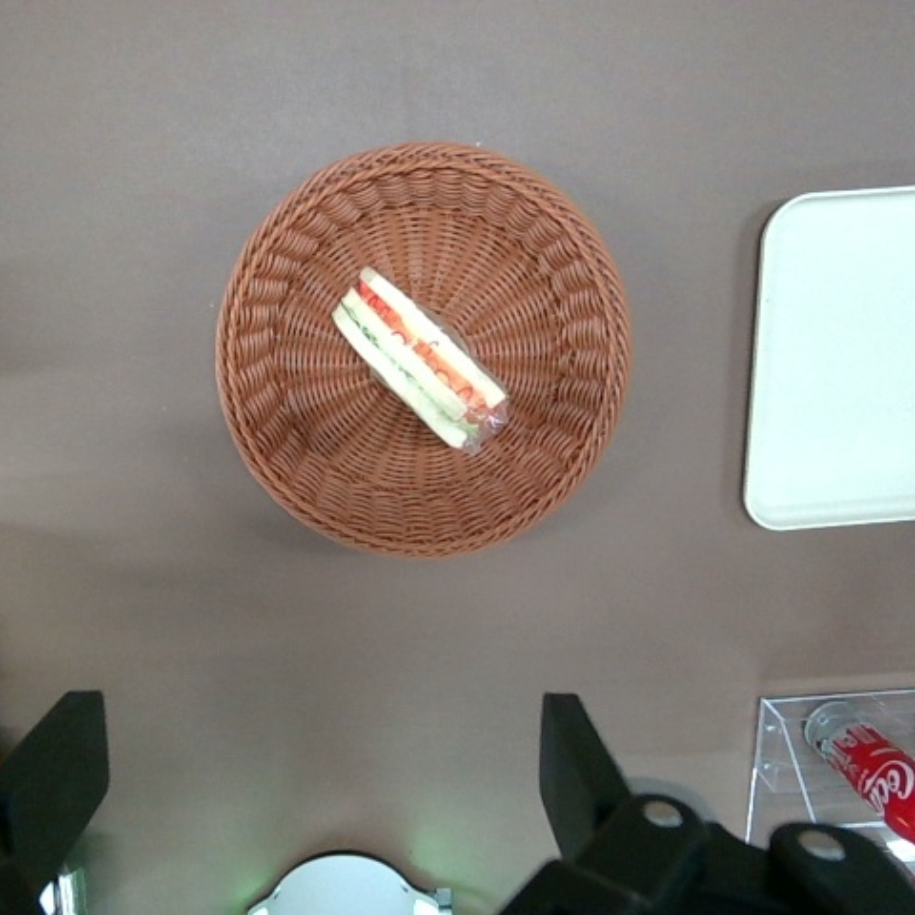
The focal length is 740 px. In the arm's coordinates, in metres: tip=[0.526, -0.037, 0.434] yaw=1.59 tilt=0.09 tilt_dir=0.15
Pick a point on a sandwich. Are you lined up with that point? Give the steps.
Sandwich: pixel (418, 355)
Where the gripper would land: (358, 397)
Offset right in the picture ≈ 0.041 m
Offset up in the picture ≈ 0.039 m
Picture right, in the arm's axes = (cos(yaw), sin(yaw)) = (cos(1.59), sin(1.59)) = (-0.019, 1.000)
Picture up, in the arm's axes = (-sin(yaw), cos(yaw)) = (-1.000, -0.019)
Move = offset right × picture right + offset up × picture up = 0.041 × (-0.019, 1.000) + 0.039 × (-1.000, -0.019) = (-0.040, 0.040) m
Goal = tip + move = (0.526, -0.037) + (-0.040, 0.040) = (0.486, 0.003) m
Distance to move = √((-0.040)² + 0.040²) = 0.057 m
Lined up (within 0.02 m)? 0.057 ≥ 0.02, so no
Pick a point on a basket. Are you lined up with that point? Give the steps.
Basket: pixel (283, 439)
Where the gripper would land: (358, 397)
Offset right in the picture ≈ -0.059 m
Offset up in the picture ≈ -0.030 m
Picture right, in the arm's axes = (cos(yaw), sin(yaw)) = (cos(1.59), sin(1.59)) = (-0.019, 1.000)
Picture up, in the arm's axes = (-sin(yaw), cos(yaw)) = (-1.000, -0.019)
Move = offset right × picture right + offset up × picture up = -0.059 × (-0.019, 1.000) + (-0.030) × (-1.000, -0.019) = (0.031, -0.058) m
Goal = tip + move = (0.526, -0.037) + (0.031, -0.058) = (0.557, -0.095) m
Distance to move = √(0.031² + (-0.058)²) = 0.066 m
Lined up (within 0.02 m)? 0.066 ≥ 0.02, so no
